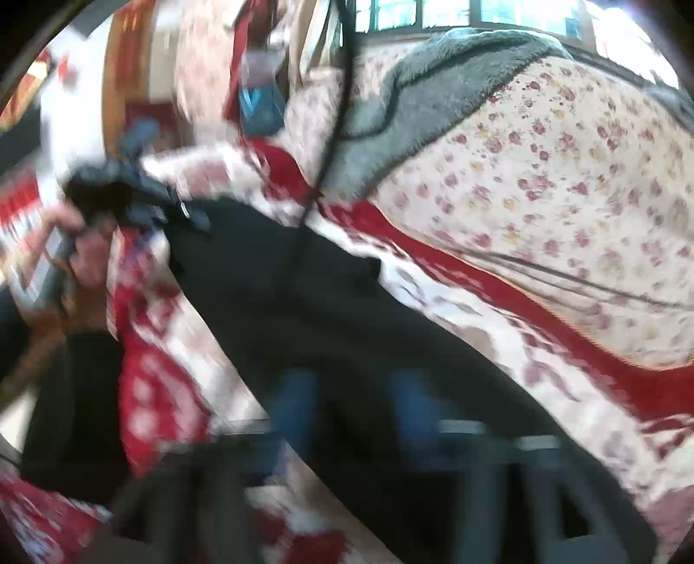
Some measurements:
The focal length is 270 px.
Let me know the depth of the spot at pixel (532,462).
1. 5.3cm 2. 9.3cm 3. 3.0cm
1
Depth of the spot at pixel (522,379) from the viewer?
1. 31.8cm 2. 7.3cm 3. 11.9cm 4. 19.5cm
4
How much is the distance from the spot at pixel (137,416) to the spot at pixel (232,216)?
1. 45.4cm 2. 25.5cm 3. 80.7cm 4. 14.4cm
2
